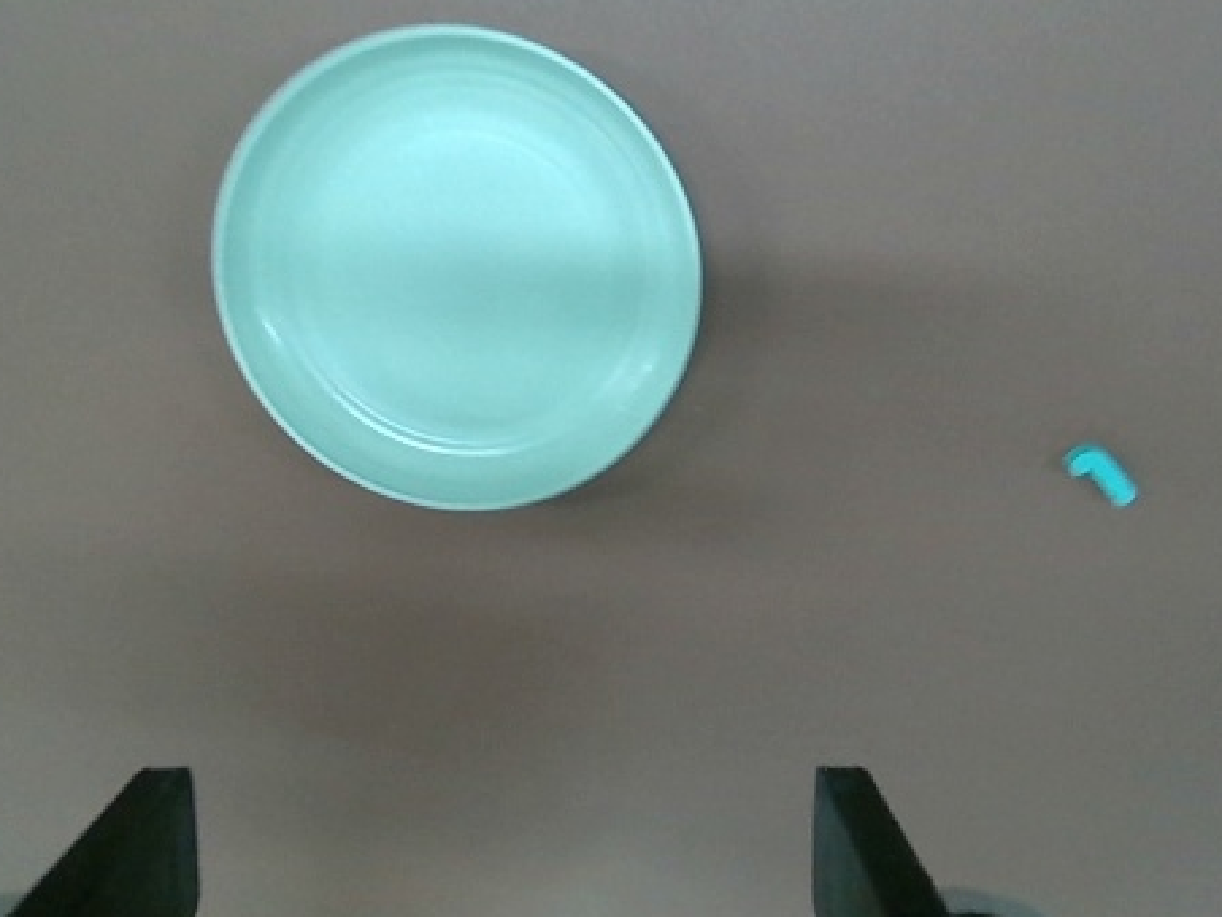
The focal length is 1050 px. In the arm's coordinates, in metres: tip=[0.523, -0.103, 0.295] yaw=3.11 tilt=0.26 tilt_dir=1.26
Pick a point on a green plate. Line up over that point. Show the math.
Green plate: pixel (460, 266)
Going straight down, the gripper lands at: (598, 309)
Gap right in the image: about -0.058 m
Gap up in the image: about 0.018 m
Image right, in the arm's axes = (cos(yaw), sin(yaw)) = (cos(3.11), sin(3.11)) = (-1.000, 0.032)
Image up, in the arm's axes = (-sin(yaw), cos(yaw)) = (-0.032, -1.000)
Move = gap right * image right + gap up * image up = -0.058 * (-1.000, 0.032) + 0.018 * (-0.032, -1.000) = (0.057, -0.020) m
New position = tip + move = (0.523, -0.103) + (0.057, -0.020) = (0.580, -0.123) m
Length of the move = sqrt(0.057^2 + (-0.020)^2) = 0.060 m
Lined up before moving (within 0.02 m)? 0.060 >= 0.02, so no
